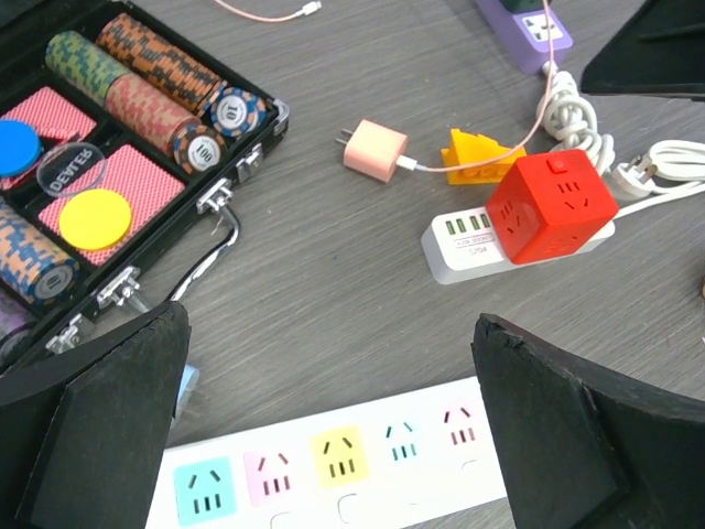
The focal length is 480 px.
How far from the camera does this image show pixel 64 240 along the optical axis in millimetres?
336

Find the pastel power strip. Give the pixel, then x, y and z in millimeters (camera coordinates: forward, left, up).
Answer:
[315,468], at (296, 23, -128)

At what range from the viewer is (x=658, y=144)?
45.7cm

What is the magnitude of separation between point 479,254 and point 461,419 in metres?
0.127

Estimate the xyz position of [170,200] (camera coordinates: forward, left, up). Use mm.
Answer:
(363, 141, 50)

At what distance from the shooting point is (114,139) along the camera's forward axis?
0.389 meters

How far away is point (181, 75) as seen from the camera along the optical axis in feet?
1.270

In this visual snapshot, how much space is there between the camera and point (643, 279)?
42.4 cm

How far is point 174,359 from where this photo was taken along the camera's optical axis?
5.25 inches

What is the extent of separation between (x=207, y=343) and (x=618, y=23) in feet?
1.906

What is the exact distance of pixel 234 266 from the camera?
14.66 inches

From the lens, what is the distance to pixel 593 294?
1.346ft

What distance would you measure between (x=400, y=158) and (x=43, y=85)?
1.011ft

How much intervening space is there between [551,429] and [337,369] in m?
0.265

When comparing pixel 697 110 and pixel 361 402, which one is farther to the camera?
pixel 697 110

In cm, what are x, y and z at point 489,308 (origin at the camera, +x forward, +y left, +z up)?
(39.1, -11.2, -3.6)

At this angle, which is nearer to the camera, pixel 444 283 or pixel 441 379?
pixel 441 379

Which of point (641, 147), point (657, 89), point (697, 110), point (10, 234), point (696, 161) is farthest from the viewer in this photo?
point (697, 110)
